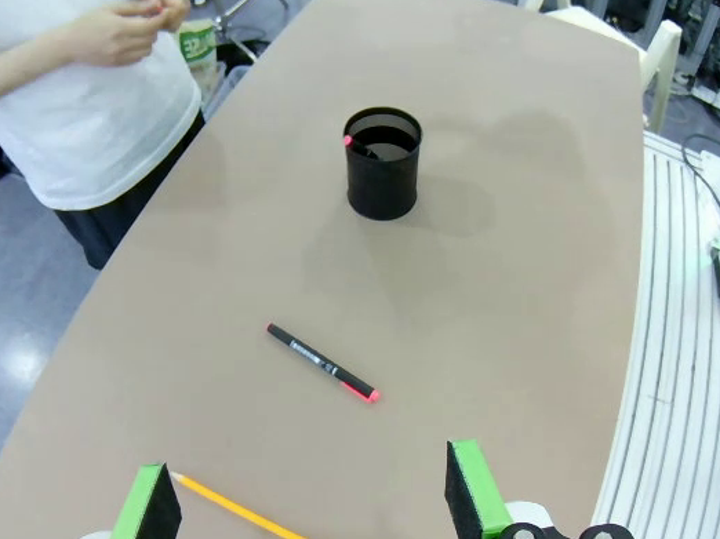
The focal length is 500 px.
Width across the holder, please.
7.4cm
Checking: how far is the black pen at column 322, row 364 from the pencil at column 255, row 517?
16.1cm
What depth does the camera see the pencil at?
43.6cm
